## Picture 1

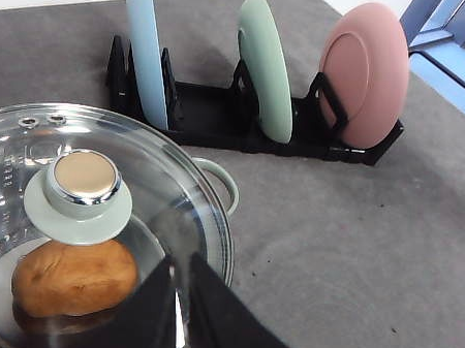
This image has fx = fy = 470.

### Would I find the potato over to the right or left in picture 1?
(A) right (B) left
B

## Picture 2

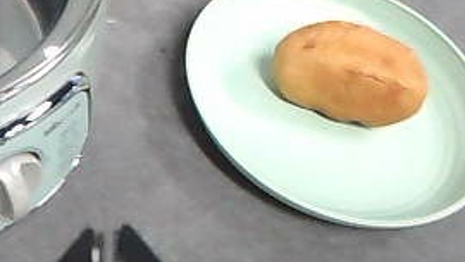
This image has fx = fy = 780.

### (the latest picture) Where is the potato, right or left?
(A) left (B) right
B

